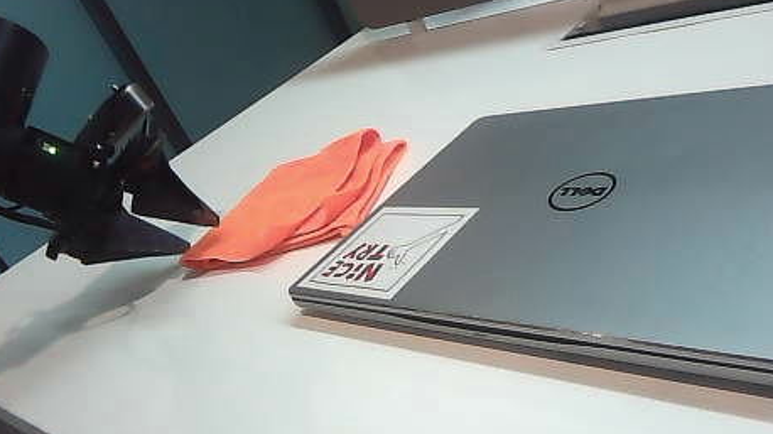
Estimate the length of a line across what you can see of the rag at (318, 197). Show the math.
Actual span ≈ 20.2 cm
Endpoints: (181, 259), (400, 161)
Apparent span = √((400 - 181)² + (259 - 161)²) = 240 px
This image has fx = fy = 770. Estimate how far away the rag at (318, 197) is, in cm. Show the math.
Distance from the camera = focal length · actual span / apparent span = 770 · 20.2 / 240 = 64.8 cm
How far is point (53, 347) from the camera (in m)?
0.631
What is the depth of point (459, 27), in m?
0.993
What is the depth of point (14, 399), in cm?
57.2
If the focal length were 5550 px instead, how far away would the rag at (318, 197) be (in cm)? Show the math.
Distance from the camera = focal length · actual span / apparent span = 5550 · 20.2 / 240 = 467.1 cm
